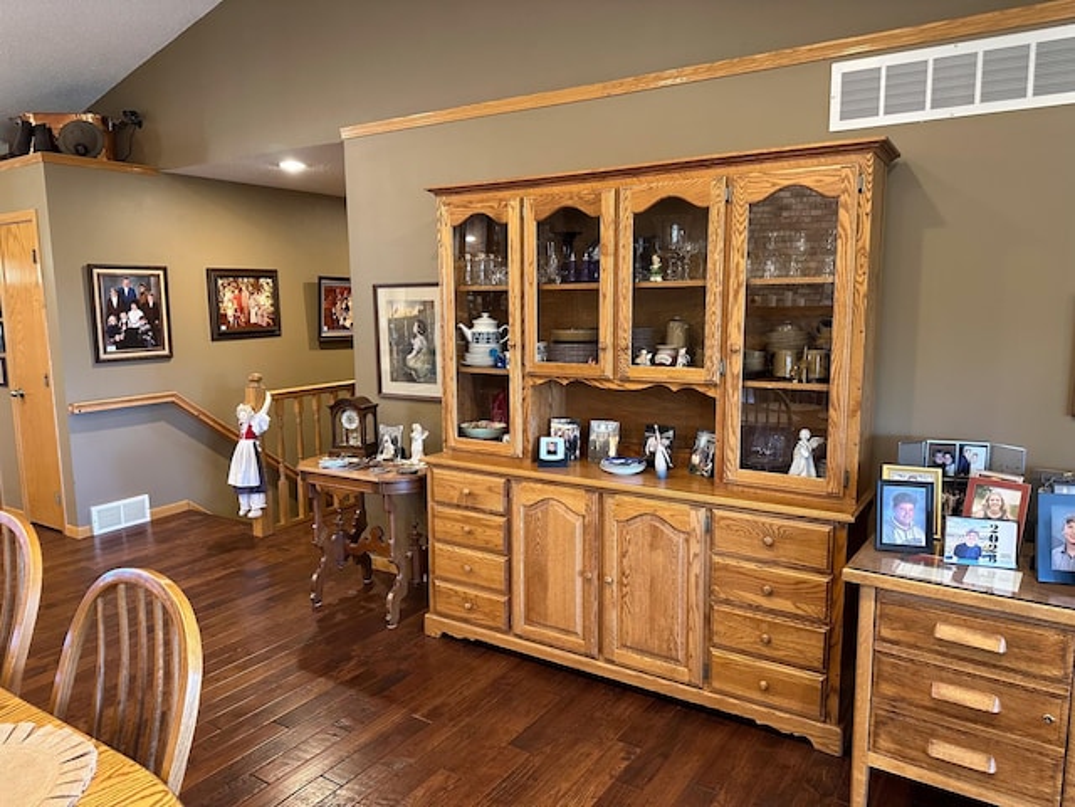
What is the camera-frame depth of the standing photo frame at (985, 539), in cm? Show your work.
Edge pixels: (943, 539), (1018, 546)
Actual span across the line of sight ≈ 22.1 cm
Span in the image = √((1018 - 943)² + (546 - 539)²) = 75 px
Focal length ≈ 740 px
Depth = focal length × actual span / span in the image = 740 × 22.1 / 75 = 218.1 cm
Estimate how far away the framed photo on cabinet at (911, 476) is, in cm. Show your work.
Edge pixels: (934, 467), (934, 538)
Actual span across the line of sight ≈ 23.0 cm
Span in the image = 538 - 467 = 71 px
Depth = focal length × actual span / span in the image = 740 × 23.0 / 71 = 239.7 cm
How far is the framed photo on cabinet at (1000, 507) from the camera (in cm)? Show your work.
Edge pixels: (964, 500), (1027, 512)
Actual span across the line of sight ≈ 19.3 cm
Span in the image = √((1027 - 964)² + (512 - 500)²) = 64 px
Depth = focal length × actual span / span in the image = 740 × 19.3 / 64 = 223.2 cm
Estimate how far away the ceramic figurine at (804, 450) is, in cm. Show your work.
Edge pixels: (808, 428), (798, 476)
Actual span across the line of sight ≈ 17.3 cm
Span in the image = √((808 - 798)² + (476 - 428)²) = 49 px
Depth = focal length × actual span / span in the image = 740 × 17.3 / 49 = 261.3 cm
